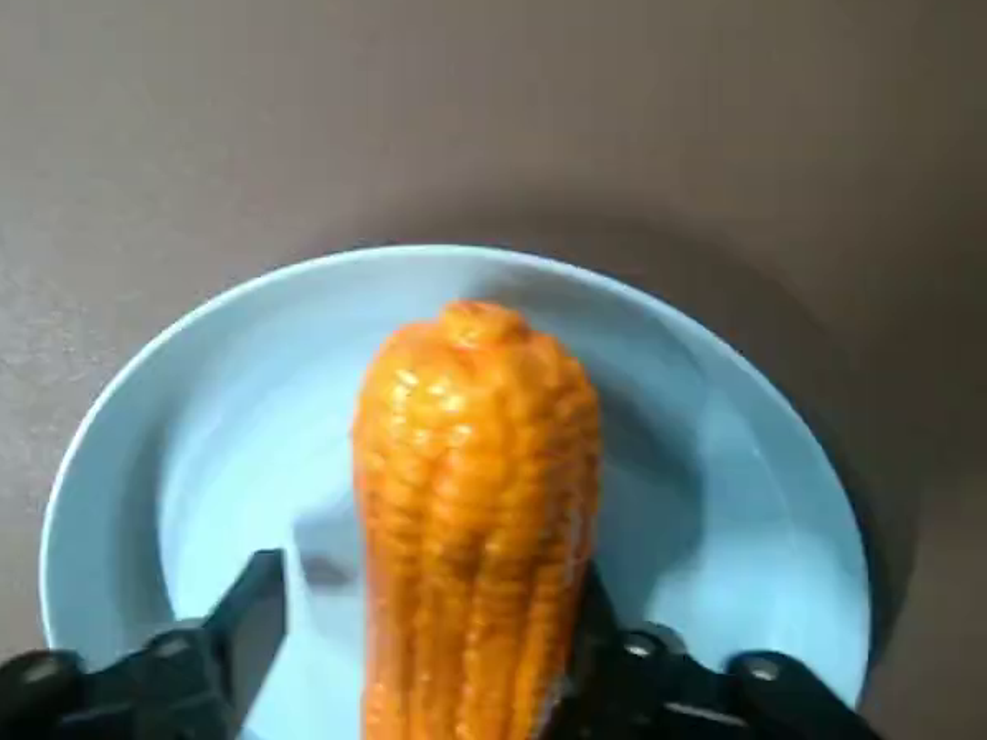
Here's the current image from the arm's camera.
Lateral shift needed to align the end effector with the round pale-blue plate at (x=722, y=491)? My estimate is 6.6 centimeters to the right.
